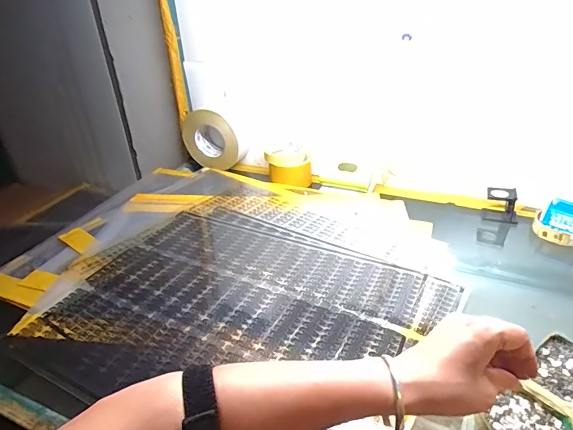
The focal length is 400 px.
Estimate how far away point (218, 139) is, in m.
0.886
